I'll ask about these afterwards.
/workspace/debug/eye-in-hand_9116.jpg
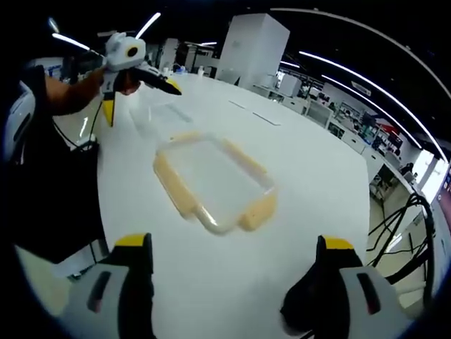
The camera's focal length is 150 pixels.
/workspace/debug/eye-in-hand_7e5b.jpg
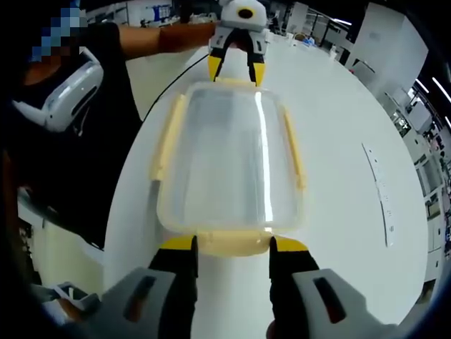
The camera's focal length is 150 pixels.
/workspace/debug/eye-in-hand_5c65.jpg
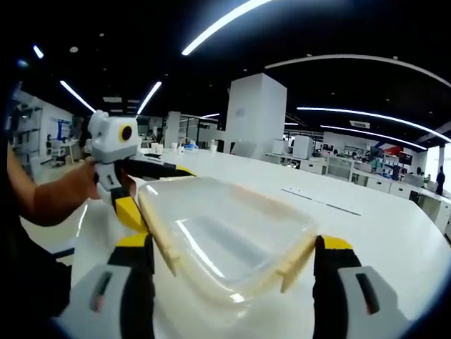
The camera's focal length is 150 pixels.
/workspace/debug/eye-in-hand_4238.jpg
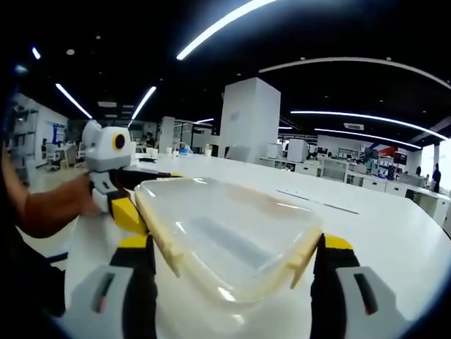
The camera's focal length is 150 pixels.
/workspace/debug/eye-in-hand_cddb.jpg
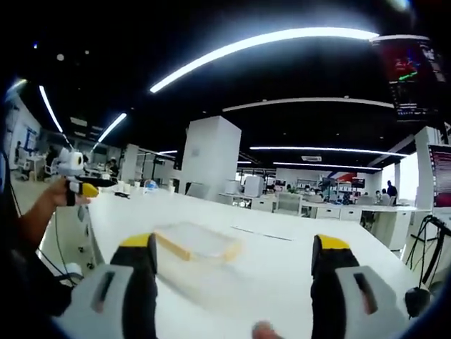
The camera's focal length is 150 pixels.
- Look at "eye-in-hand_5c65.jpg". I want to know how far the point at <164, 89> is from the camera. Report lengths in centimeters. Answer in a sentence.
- The depth of the point at <164, 89> is 434.7 cm.
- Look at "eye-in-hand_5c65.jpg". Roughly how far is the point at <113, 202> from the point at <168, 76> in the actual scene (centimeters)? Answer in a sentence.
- From the point at <113, 202> to the point at <168, 76> it is 454.8 cm.
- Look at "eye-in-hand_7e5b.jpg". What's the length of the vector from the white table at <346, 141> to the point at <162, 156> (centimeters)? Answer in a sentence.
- The straight-line distance between the white table at <346, 141> and the point at <162, 156> is 40.3 cm.
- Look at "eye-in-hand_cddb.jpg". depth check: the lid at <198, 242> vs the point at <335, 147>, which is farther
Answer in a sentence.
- Comparing the point at <335, 147> and the lid at <198, 242>, the more distant object is the point at <335, 147>.
